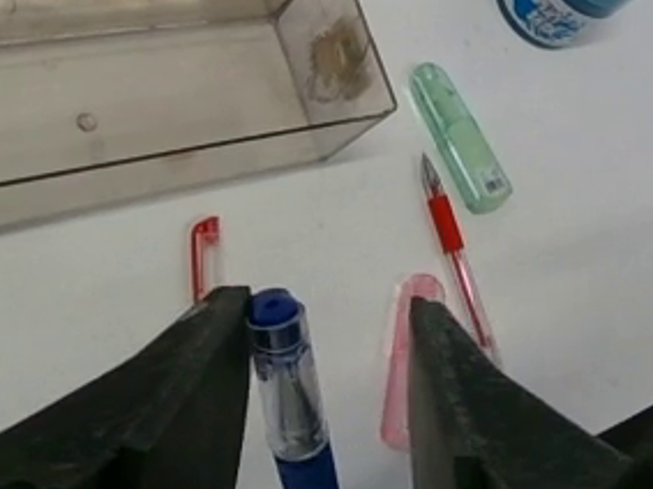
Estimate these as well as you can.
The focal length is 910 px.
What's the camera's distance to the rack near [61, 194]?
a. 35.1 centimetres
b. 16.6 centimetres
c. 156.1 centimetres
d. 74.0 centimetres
a
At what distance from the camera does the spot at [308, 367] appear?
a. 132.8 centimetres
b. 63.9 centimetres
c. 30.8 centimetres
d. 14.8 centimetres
d
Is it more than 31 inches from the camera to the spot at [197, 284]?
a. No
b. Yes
a
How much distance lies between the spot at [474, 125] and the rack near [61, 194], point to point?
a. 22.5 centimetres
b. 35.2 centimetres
a
